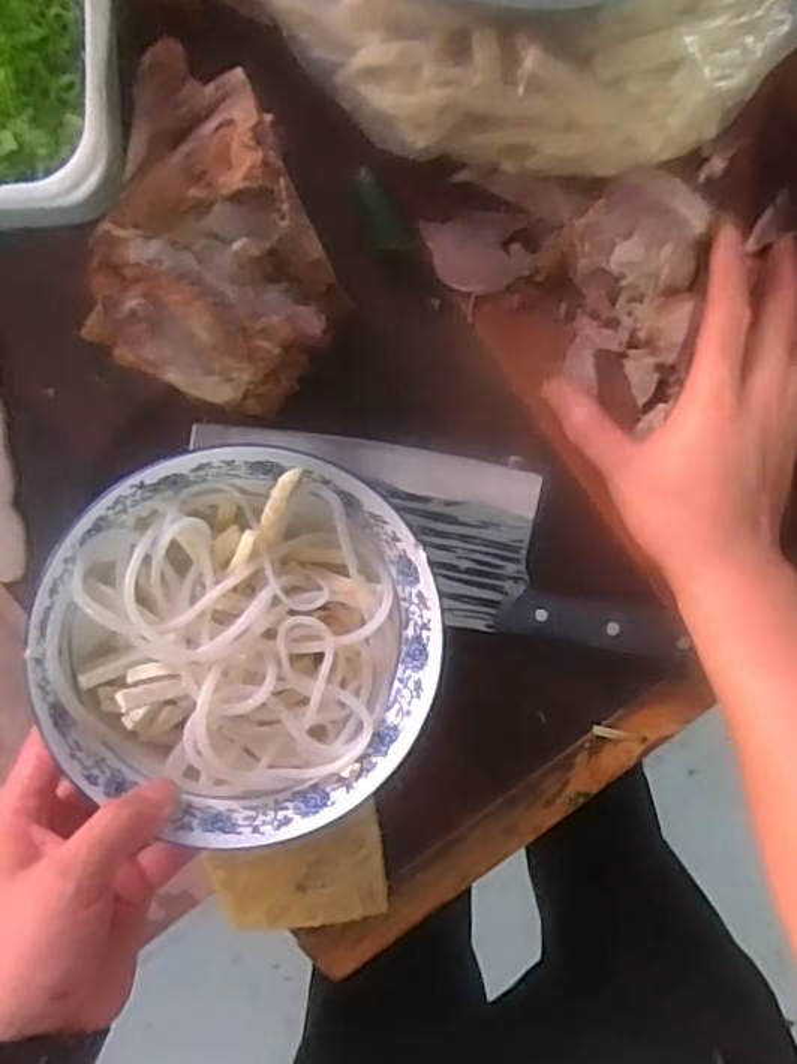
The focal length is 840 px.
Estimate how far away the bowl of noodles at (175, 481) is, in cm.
41.1
